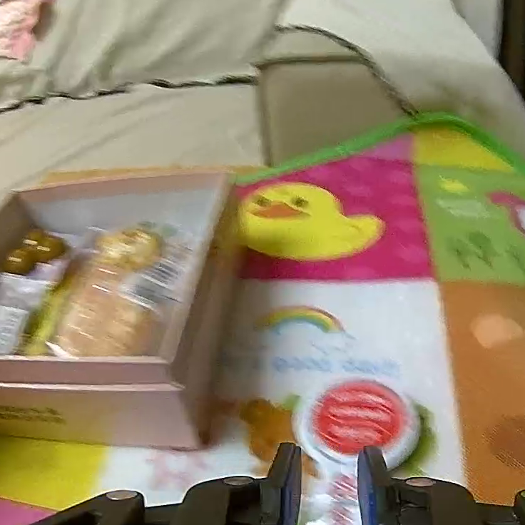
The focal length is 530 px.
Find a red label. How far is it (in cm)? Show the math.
Pixel: (356, 414)
Edges: (312, 427), (404, 406)
Apparent size = sqrt((404 - 312)^2 + (427 - 406)^2) = 94 px
Physical size: about 5.0 cm
Depth = focal length * physical size / apparent size = 530 * 5.0 / 94 = 28.2 cm
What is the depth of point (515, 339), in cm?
33.0
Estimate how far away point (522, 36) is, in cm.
71.5
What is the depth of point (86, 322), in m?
0.29
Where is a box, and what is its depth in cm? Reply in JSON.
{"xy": [150, 401], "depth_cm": 25.0}
